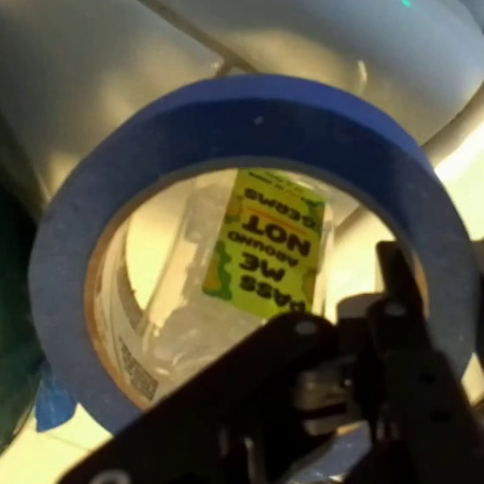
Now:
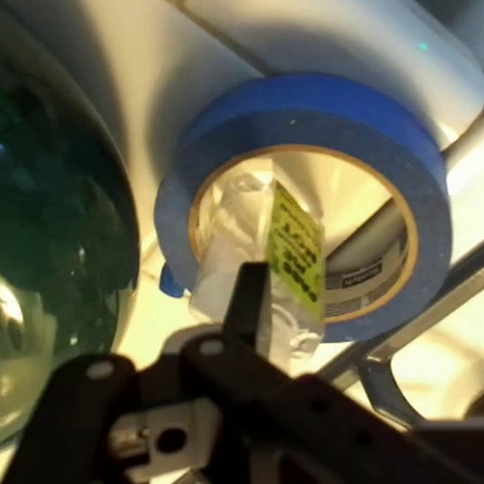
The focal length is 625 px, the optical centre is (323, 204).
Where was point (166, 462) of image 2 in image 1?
on the gripper
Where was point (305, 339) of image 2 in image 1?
hidden
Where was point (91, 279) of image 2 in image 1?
[2, 313]
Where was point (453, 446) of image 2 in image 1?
on the gripper
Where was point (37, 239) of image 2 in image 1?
out of view
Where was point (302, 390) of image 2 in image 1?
on the gripper
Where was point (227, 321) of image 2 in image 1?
on the gripper
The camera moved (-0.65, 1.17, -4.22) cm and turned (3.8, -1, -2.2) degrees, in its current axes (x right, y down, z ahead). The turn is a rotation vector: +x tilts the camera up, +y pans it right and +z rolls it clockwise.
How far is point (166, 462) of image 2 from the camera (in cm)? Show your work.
Same point in image 1: it moves with the camera, so can't triangulate
Depth by eye ≈ 11.5 cm
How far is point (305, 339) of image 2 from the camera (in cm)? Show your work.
Same point in image 1: hidden, so can't triangulate
Depth by eye ≈ 19.5 cm
